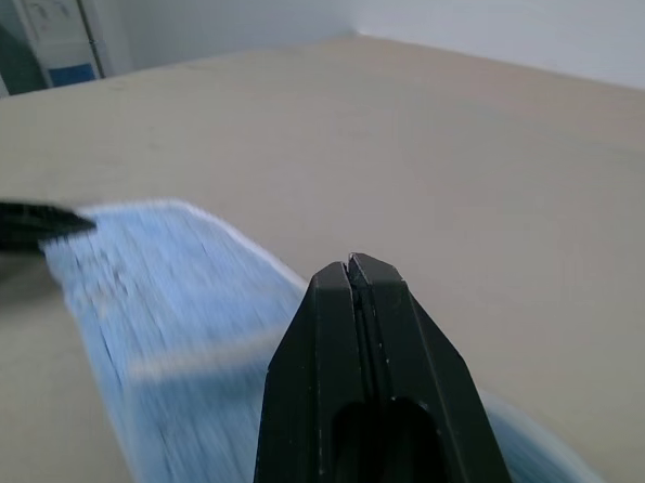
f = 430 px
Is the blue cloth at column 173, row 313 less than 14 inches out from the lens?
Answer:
yes
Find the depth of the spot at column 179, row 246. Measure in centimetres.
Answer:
25.8 centimetres
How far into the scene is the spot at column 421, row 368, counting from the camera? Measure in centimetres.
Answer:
6.2 centimetres
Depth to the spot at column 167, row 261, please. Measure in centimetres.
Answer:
24.5 centimetres
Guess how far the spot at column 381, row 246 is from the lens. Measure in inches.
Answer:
10.4 inches
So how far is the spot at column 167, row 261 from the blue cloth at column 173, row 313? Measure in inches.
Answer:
1.9 inches
